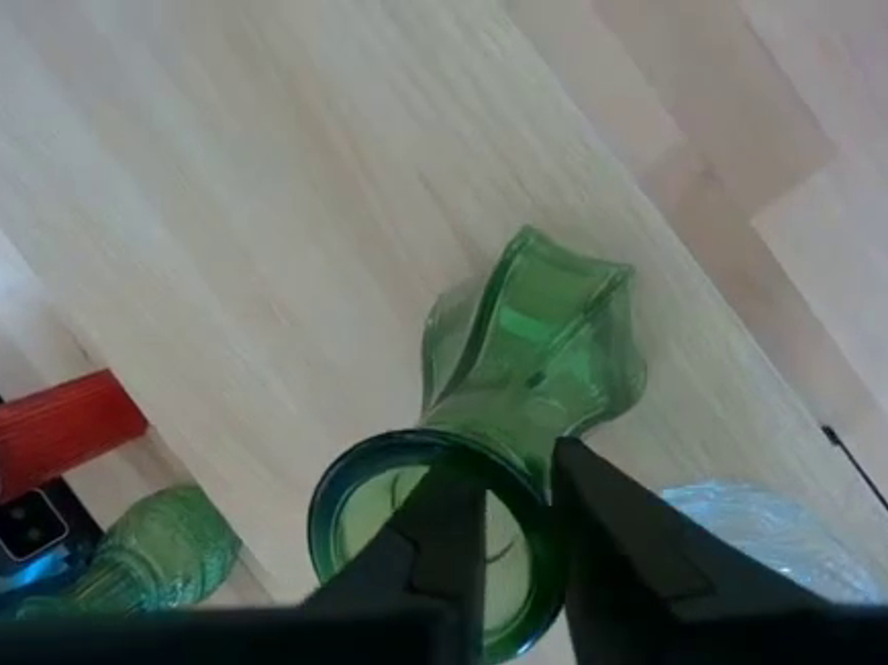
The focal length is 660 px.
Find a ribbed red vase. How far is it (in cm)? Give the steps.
Pixel: (9, 447)
Opposite edges: (5, 405), (37, 486)
Size in the image = √((37 − 5)² + (486 − 405)²) = 87 px
Actual size ≈ 4.9 cm
Distance from the camera = focal length × actual size / size in the image = 660 × 4.9 / 87 = 37.2 cm
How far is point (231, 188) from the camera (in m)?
0.23
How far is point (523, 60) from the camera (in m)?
0.19
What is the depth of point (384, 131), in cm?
20.6
